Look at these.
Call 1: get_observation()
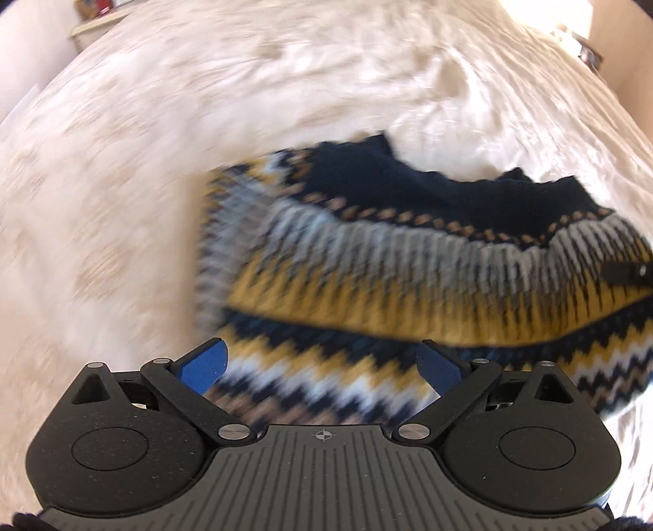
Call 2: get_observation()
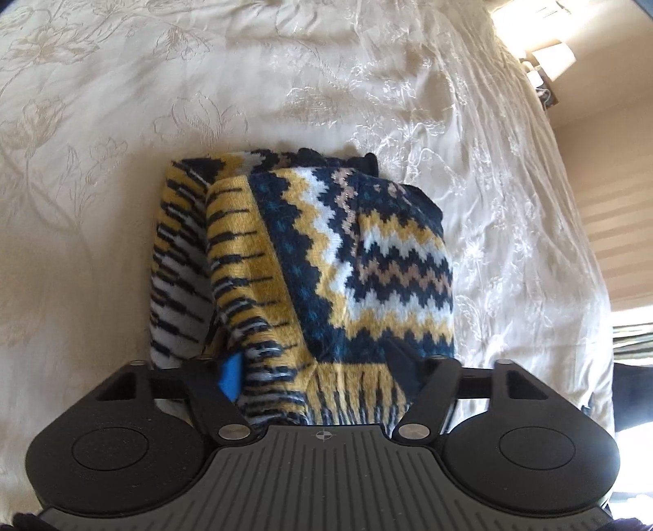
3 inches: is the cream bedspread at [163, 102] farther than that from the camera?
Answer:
Yes
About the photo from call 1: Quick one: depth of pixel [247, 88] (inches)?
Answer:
11.7 inches
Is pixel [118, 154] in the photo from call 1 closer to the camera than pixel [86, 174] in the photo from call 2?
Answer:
No
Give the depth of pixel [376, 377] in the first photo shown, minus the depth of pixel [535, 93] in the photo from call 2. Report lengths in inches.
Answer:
-28.3 inches
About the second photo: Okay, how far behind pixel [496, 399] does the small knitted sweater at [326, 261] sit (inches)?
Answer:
3.6 inches
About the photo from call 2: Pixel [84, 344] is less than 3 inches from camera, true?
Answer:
No
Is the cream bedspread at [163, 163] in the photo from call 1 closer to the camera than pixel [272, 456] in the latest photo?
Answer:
No
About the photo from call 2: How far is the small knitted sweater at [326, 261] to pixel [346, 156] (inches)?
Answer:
4.8 inches
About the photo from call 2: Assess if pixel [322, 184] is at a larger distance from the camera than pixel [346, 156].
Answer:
No
